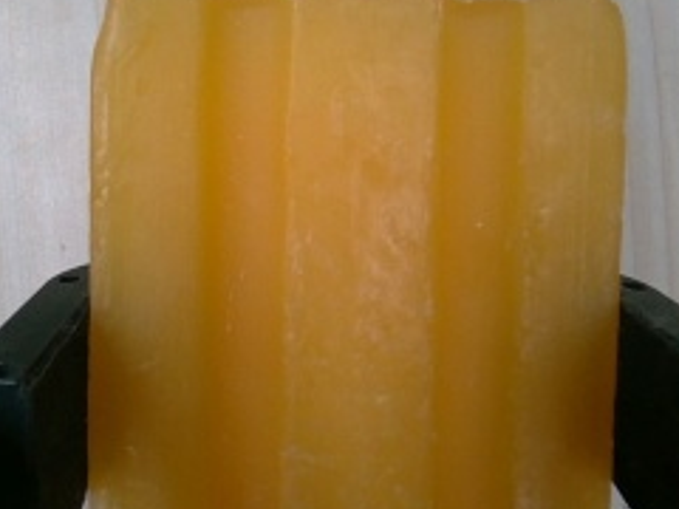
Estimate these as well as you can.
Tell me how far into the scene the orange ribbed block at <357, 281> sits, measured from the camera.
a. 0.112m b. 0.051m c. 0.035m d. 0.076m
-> d.
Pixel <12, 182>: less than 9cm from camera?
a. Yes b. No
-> b.
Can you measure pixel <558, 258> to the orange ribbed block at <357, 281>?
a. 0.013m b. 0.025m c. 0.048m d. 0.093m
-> b.
